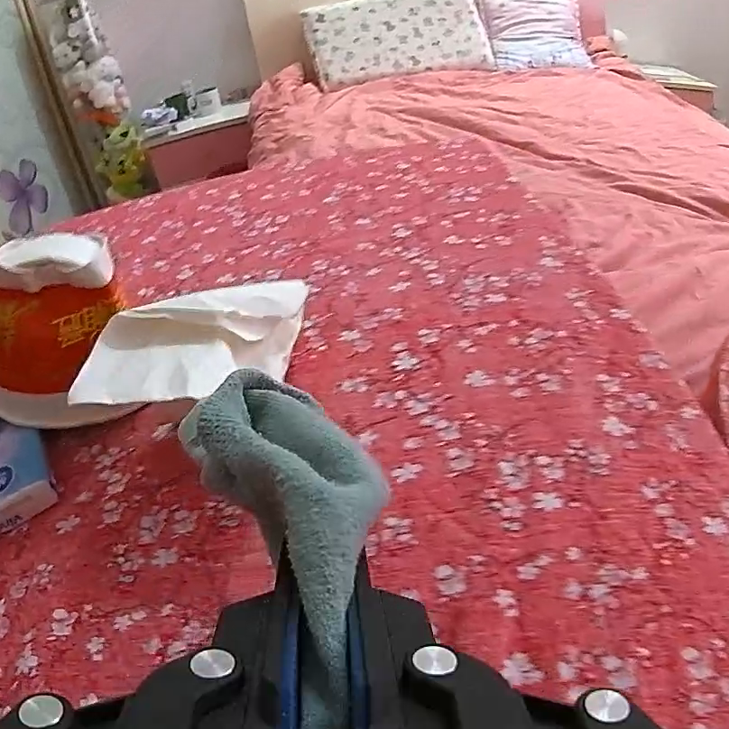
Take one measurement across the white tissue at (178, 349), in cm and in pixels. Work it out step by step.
Actual size ≈ 9.4 cm
Endpoints: (81, 369), (301, 324)
Apparent size = √((301 − 81)² + (369 − 324)²) = 225 px
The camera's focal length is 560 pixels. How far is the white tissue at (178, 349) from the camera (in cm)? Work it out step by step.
Depth = focal length × actual size ÷ apparent size = 560 × 9.4 ÷ 225 = 23.4 cm
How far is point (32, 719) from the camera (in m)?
0.060
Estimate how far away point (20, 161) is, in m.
1.605
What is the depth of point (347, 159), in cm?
46.3
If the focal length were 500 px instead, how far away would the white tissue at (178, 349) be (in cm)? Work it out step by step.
Depth = focal length × actual size ÷ apparent size = 500 × 9.4 ÷ 225 = 20.9 cm
